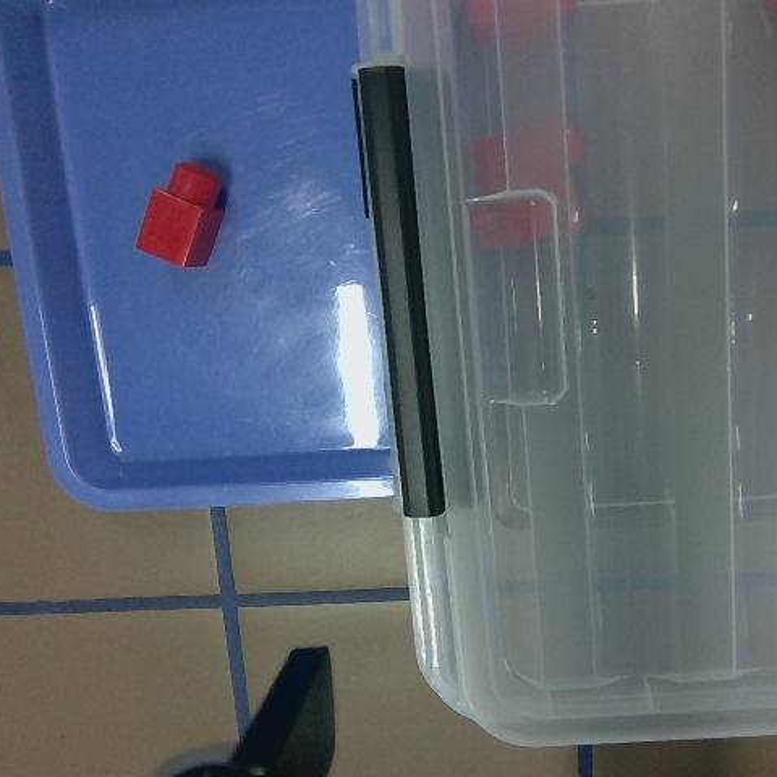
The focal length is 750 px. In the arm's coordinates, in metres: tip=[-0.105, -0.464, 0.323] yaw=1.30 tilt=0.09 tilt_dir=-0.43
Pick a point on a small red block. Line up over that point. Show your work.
Small red block: at (182, 214)
Spot straight below the gripper: (525, 380)
Error right in the image ≈ -0.201 m
Error up in the image ≈ 0.104 m
Image right, in the arm's axes = (cos(yaw), sin(yaw)) = (cos(1.30), sin(1.30)) = (0.267, 0.964)
Image up, in the arm's axes = (-sin(yaw), cos(yaw)) = (-0.964, 0.267)
Move = error right × image right + error up × image up = -0.201 × (0.267, 0.964) + 0.104 × (-0.964, 0.267) = (-0.154, -0.166) m
Target = tip + move = (-0.105, -0.464) + (-0.154, -0.166) = (-0.259, -0.630) m
Distance to move = √((-0.154)² + (-0.166)²) = 0.226 m
Lined up already (within 0.02 m)? 0.226 ≥ 0.02, so no
